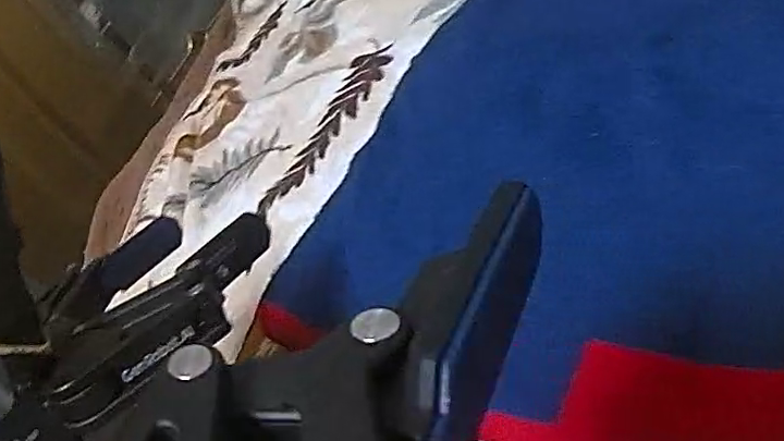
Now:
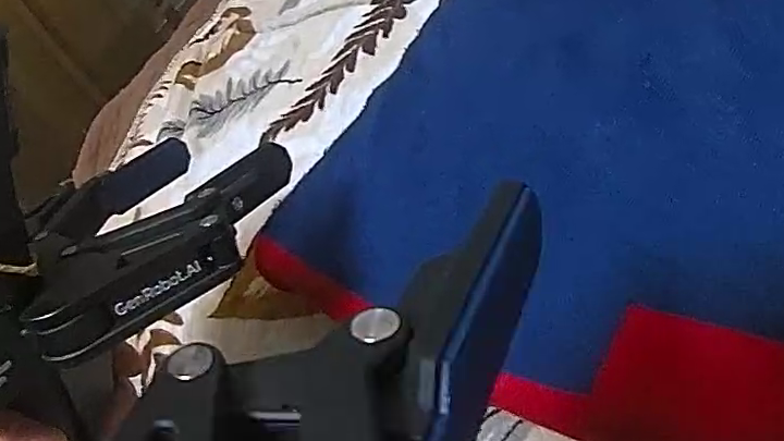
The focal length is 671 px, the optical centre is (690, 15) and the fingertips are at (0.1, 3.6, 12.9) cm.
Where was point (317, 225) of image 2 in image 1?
[312, 287]
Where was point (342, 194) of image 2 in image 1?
[333, 255]
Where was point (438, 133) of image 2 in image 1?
[413, 191]
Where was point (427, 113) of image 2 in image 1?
[403, 173]
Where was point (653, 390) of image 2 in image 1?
[614, 417]
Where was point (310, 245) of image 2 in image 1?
[308, 306]
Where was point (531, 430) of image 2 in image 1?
out of view
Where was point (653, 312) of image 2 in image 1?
[611, 347]
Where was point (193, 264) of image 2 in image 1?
[186, 329]
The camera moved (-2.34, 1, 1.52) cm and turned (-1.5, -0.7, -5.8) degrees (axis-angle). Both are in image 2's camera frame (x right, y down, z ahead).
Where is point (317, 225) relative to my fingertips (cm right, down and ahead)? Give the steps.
Same point in image 1: (312, 287)
Lens distortion: too large to triangulate
Depth: about 26.4 cm
Right of the camera: about -17.3 cm
Down from the camera: about 9.7 cm
Offset = (right, down, depth) - fingertips = (-17.3, 9.7, 26.4) - (0.1, 3.6, 12.9) = (-17.4, 6.1, 13.5) cm
Between the fingers? no
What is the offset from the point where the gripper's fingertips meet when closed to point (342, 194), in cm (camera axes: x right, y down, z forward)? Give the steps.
Same point in image 1: (333, 255)
Lens distortion: too large to triangulate
Depth: about 27.7 cm
Right of the camera: about -16.4 cm
Down from the camera: about 8.4 cm
Offset = (right, down, depth) - fingertips = (-16.4, 8.4, 27.7) - (0.1, 3.6, 12.9) = (-16.5, 4.8, 14.8) cm
Between the fingers? no
